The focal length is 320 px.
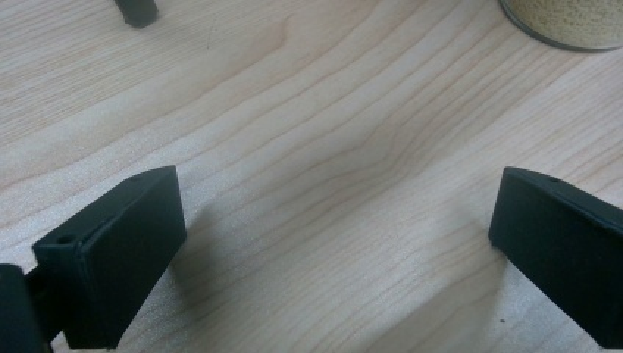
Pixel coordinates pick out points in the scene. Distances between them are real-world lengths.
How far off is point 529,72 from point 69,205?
22.1cm

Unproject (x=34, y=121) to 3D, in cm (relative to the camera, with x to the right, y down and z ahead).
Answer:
(-12.7, -2.5, 14.5)

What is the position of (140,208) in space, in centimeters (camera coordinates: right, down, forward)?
(-4.0, 0.7, 7.4)

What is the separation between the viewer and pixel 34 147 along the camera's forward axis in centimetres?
14.0

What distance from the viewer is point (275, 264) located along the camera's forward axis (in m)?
0.13

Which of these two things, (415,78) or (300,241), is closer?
(300,241)

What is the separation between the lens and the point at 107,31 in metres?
0.16

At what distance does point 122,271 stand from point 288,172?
8.1 cm

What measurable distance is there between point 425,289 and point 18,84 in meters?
0.21

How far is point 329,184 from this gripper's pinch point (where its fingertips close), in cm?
2.6

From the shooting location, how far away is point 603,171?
0.14m

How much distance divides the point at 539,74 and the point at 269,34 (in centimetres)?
13.7

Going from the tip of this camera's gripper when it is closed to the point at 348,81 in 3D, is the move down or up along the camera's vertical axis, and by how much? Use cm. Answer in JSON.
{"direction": "up", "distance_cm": 4.8}

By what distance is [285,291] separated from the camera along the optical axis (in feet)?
0.40

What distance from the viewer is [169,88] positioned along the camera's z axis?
15.2 centimetres

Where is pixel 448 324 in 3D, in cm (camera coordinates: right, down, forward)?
(5.2, 5.6, 12.0)

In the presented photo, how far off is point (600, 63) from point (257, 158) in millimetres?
178

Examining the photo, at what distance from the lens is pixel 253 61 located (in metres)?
0.16

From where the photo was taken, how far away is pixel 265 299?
0.12 m

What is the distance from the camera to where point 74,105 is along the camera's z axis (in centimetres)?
14.8

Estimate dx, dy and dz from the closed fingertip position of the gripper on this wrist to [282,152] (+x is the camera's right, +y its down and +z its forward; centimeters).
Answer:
(-2.3, -1.3, 3.0)

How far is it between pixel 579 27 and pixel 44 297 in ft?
0.75

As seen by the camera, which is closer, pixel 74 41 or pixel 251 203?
pixel 251 203

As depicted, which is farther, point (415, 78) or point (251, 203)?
point (415, 78)

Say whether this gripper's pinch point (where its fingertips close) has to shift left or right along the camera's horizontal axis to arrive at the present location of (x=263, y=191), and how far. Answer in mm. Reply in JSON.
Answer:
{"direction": "left", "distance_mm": 30}
